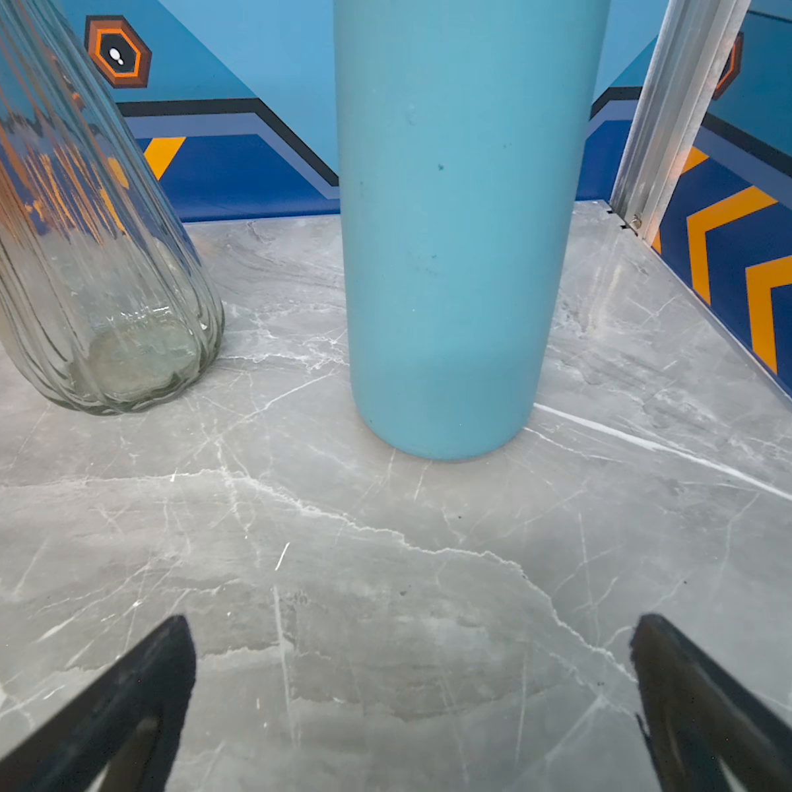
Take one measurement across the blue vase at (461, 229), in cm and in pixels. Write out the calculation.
Physical size ~ 8.5 cm
Edges: (342, 229), (567, 229)
Size in the image = 567 - 342 = 225 px
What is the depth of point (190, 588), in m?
0.182
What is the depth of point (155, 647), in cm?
8.2
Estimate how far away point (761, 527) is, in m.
0.203
